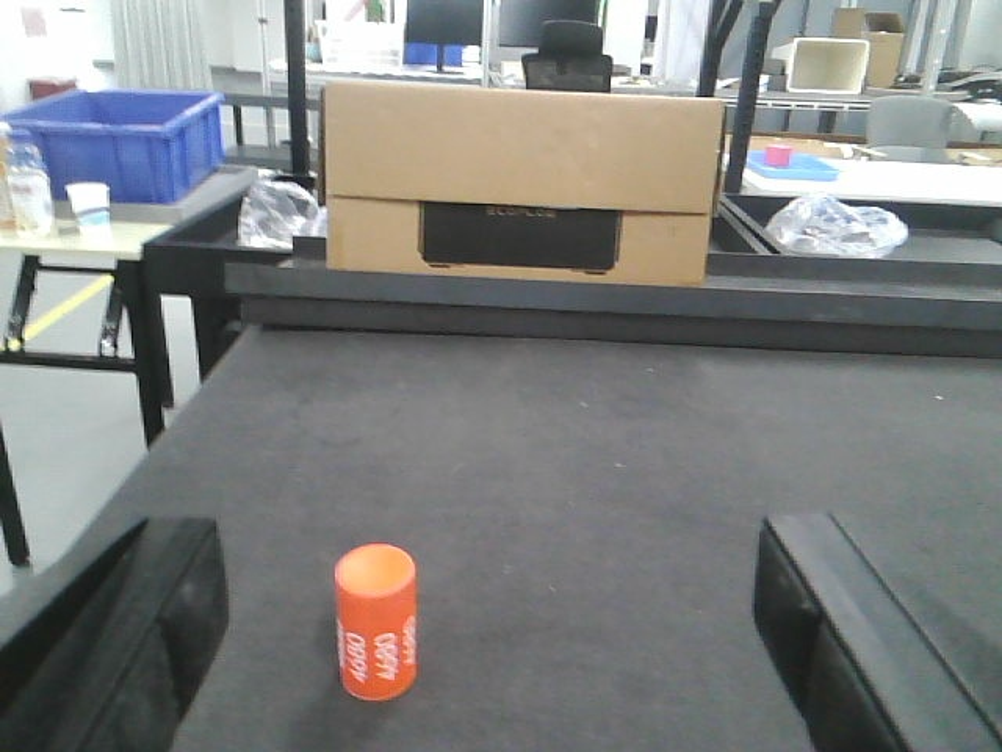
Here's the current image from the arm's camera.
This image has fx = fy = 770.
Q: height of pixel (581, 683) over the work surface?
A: 0.0 centimetres.
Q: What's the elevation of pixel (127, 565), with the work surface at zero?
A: 31.4 centimetres.
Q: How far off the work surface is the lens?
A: 38.0 centimetres.
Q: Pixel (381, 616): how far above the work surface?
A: 6.4 centimetres.
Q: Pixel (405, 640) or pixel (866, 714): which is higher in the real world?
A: Pixel (866, 714).
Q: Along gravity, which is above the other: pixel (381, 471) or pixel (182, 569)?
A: Pixel (182, 569).
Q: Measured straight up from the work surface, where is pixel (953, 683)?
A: 32.0 centimetres.
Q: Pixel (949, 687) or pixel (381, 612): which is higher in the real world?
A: Pixel (949, 687).
